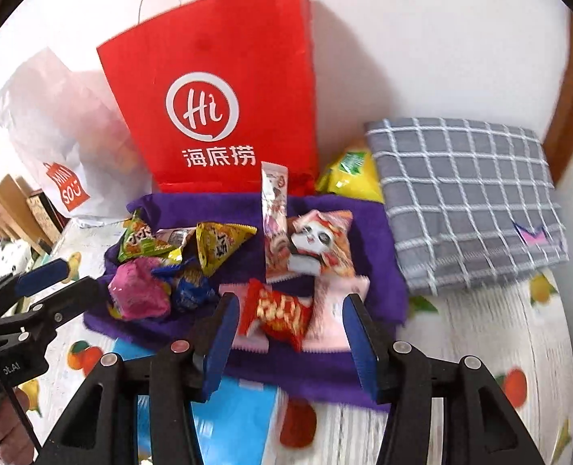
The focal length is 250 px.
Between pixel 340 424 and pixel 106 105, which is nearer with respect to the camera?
pixel 340 424

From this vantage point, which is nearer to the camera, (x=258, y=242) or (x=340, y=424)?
(x=340, y=424)

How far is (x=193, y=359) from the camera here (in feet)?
0.224

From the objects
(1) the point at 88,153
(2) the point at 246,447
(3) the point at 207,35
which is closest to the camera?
(2) the point at 246,447

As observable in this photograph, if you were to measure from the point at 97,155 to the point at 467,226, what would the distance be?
48.0 cm

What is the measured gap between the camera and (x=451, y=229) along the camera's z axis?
235 mm

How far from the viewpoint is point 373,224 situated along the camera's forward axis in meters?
0.261

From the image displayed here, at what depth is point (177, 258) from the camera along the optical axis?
0.250 meters

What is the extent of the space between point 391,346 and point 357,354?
0.054 feet

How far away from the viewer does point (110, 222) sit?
13.91 inches

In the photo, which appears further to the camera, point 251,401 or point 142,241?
point 142,241

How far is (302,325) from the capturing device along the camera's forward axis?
21.0 centimetres

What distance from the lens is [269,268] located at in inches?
10.05

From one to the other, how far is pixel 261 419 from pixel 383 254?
186mm

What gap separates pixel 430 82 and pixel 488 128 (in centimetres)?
11.3

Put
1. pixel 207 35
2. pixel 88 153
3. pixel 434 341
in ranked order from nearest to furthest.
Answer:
pixel 207 35
pixel 434 341
pixel 88 153

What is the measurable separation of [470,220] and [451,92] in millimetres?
196

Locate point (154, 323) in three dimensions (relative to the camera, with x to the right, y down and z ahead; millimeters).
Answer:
(-148, 101, 237)

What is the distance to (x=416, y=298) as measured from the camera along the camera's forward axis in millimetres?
228

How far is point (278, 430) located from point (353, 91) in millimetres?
396

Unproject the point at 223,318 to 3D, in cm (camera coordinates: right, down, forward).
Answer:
(-2.4, 3.3, 9.0)

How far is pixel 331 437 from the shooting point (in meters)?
0.157

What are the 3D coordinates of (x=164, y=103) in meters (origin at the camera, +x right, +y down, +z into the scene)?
(-0.132, -0.139, 0.219)
